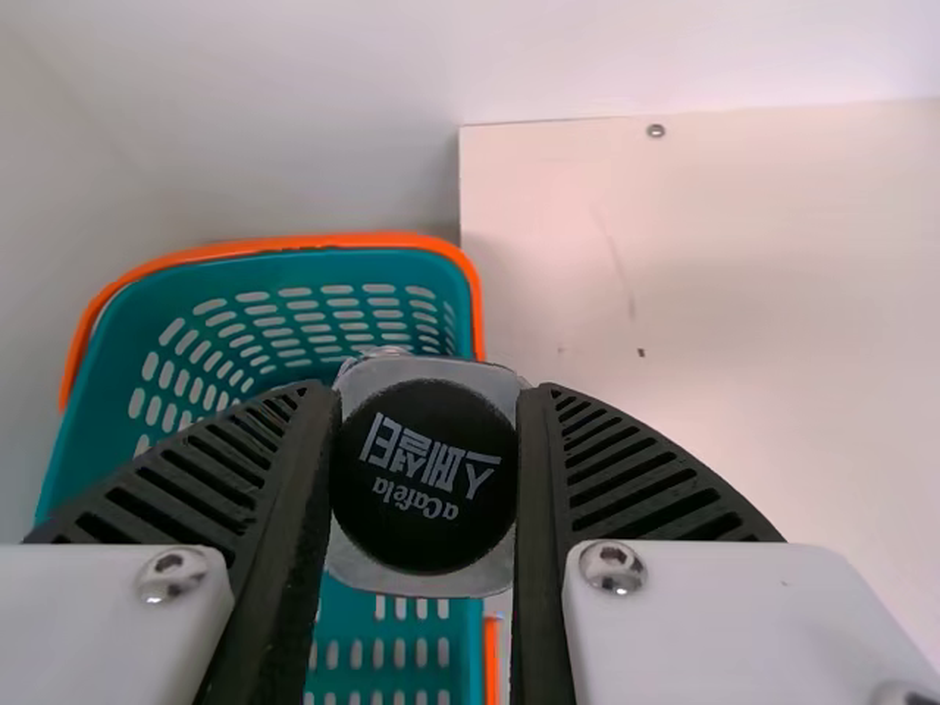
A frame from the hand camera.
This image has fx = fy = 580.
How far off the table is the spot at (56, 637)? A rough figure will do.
33 cm.
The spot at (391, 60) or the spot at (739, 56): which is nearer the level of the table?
The spot at (739, 56).
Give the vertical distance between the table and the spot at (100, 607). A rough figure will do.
32 cm.
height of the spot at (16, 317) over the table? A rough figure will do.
2 cm.
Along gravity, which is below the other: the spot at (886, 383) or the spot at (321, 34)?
The spot at (886, 383).
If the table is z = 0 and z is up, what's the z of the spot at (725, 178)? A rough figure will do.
0 cm.
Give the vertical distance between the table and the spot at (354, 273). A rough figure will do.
2 cm.
